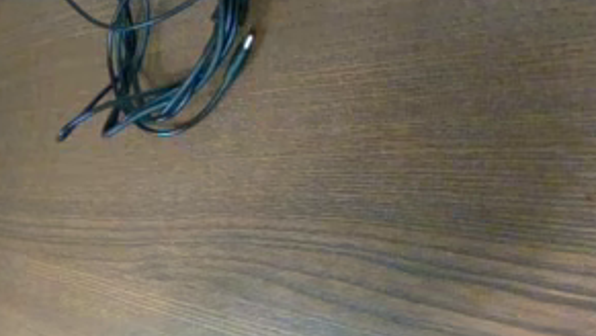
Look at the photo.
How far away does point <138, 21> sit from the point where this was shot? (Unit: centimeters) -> 44.5 cm
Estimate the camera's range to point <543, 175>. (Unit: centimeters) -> 25.1 cm
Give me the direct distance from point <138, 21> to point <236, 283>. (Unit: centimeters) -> 20.4 cm
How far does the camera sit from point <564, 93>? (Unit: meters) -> 0.250 m
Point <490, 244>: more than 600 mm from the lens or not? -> No
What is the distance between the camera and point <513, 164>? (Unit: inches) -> 10.2 in
